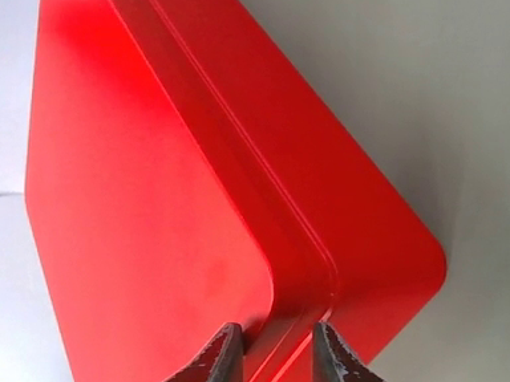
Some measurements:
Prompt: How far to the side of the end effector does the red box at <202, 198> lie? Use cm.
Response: My estimate is 2.4 cm left.

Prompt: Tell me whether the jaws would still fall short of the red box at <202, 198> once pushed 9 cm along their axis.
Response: No.

